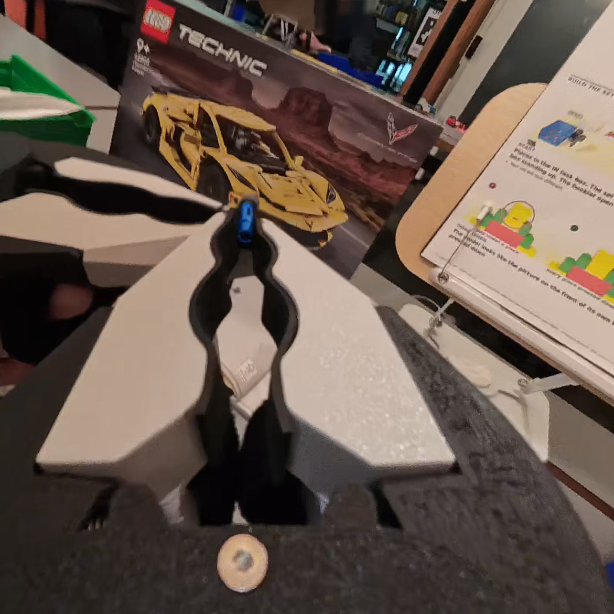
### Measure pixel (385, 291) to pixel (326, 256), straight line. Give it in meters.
0.179 meters.

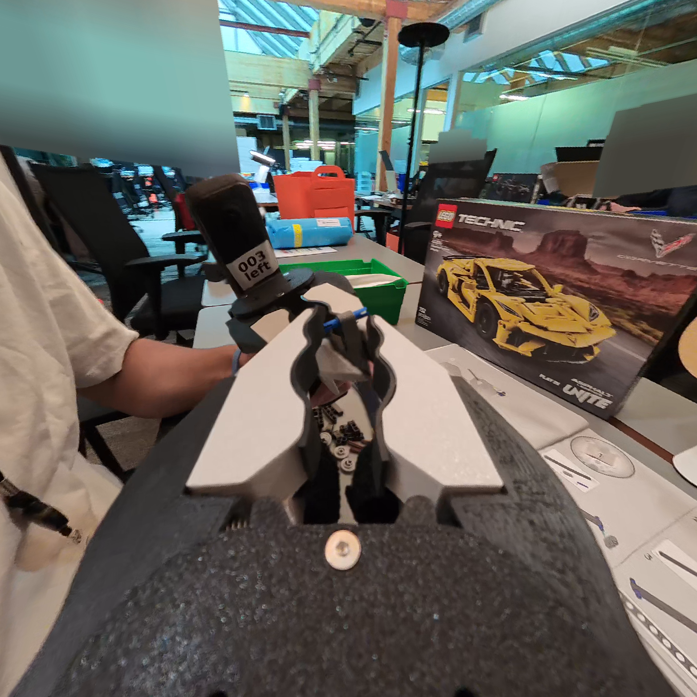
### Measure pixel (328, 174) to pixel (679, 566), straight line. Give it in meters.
1.614 meters.

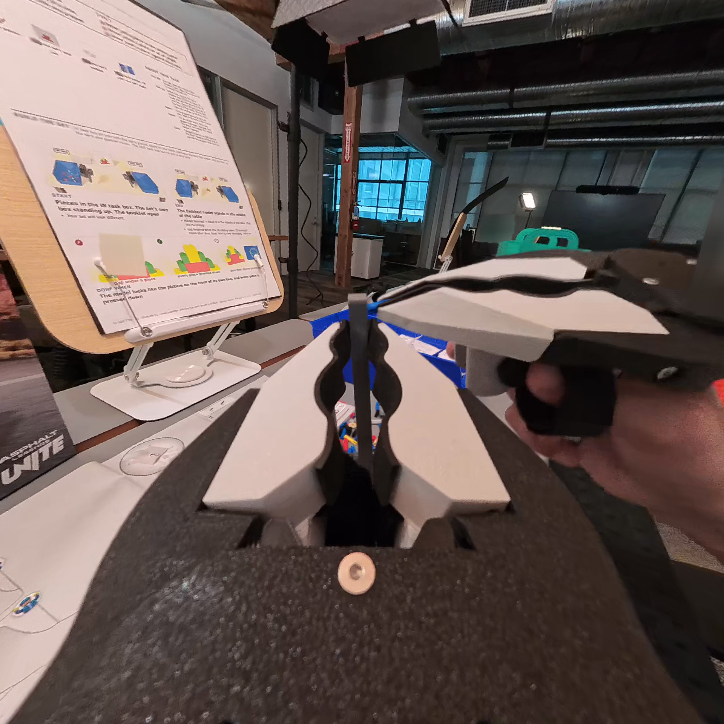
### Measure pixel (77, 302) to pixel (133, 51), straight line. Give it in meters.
0.371 meters.

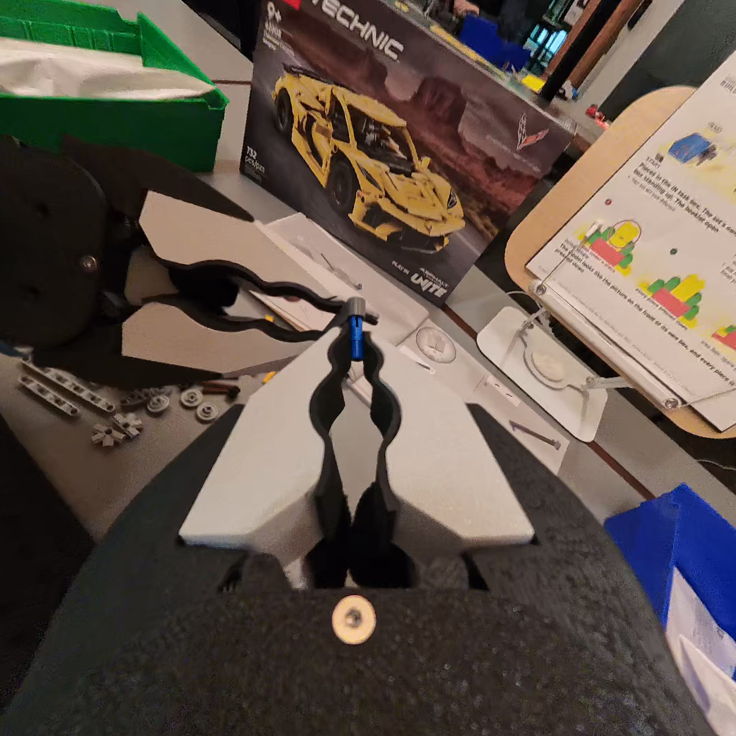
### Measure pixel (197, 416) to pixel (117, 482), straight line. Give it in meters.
0.080 meters.

